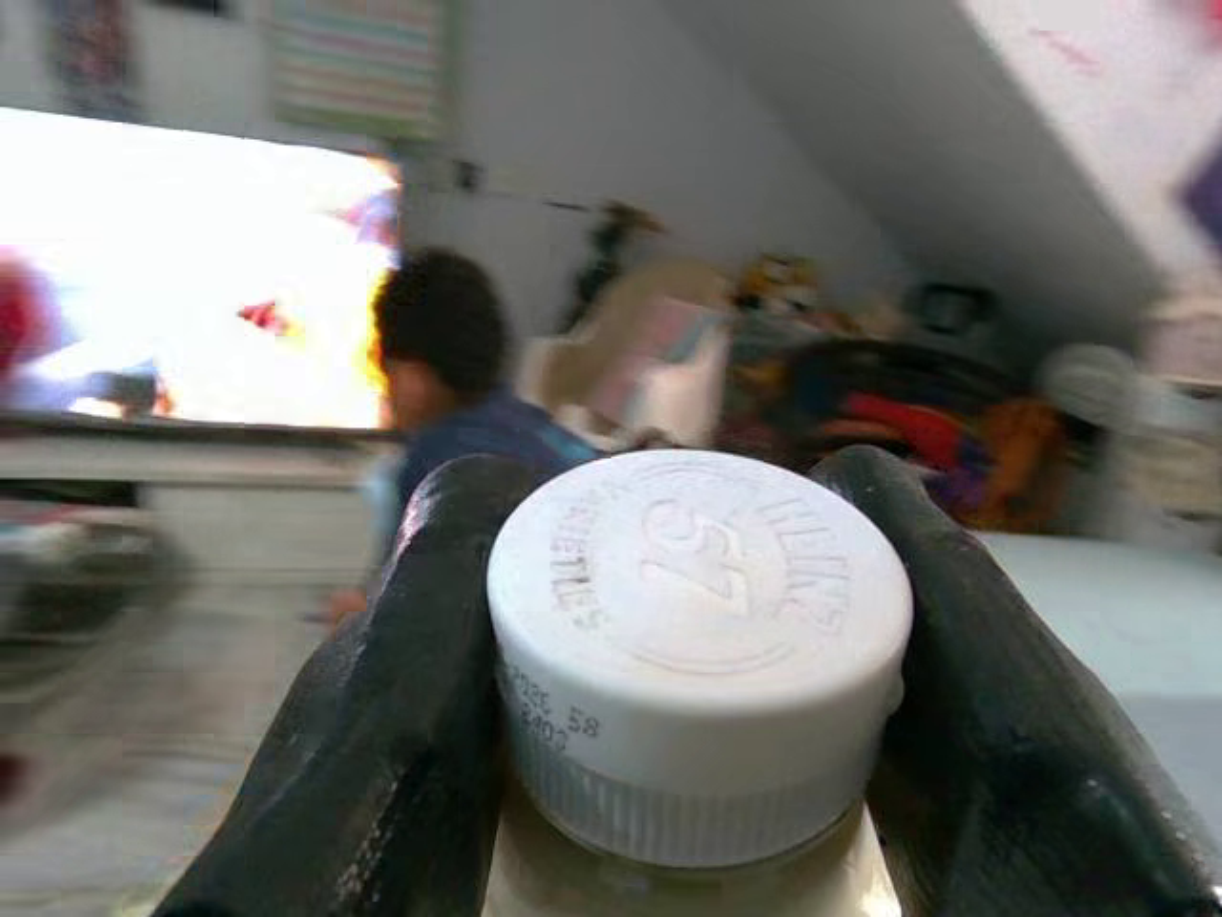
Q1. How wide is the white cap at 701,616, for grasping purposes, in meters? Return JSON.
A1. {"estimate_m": 0.03}

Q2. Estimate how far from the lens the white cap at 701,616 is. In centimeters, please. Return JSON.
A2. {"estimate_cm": 6}

